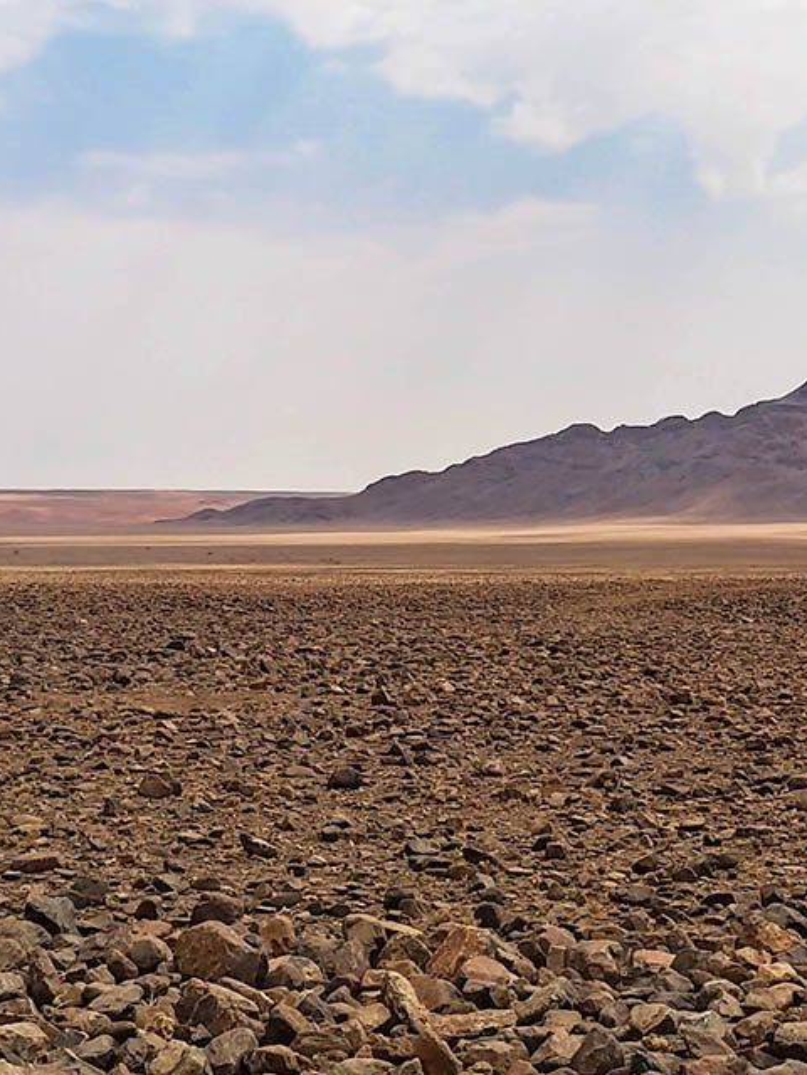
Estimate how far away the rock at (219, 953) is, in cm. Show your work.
Opposite edges: (173, 948), (266, 957)
Actual size: about 30.9 cm
Size in the image = sqrt((266 - 173)^2 + (957 - 948)^2) = 93 px
Focal length: about 1660 px
Depth = focal length * actual size / size in the image = 1660 * 30.9 / 93 = 551.5 cm
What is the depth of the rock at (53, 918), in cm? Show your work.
Opposite edges: (23, 914), (77, 914)
Actual size: about 19.8 cm
Size in the image = 77 - 23 = 54 px
Depth = focal length * actual size / size in the image = 1660 * 19.8 / 54 = 608.7 cm
